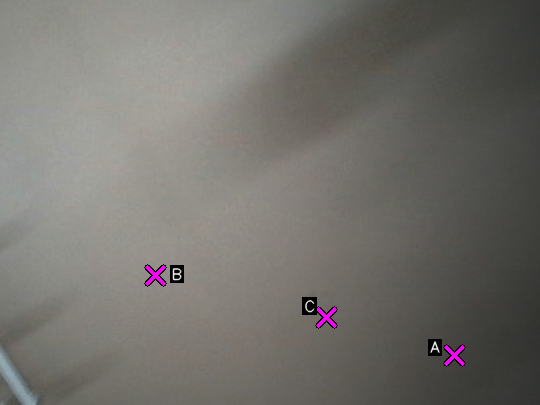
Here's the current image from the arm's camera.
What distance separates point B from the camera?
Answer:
approximately 24.4 inches
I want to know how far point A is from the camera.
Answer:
approximately 26.4 inches
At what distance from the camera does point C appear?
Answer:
approximately 25.5 inches
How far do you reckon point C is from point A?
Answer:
approximately 5.6 inches
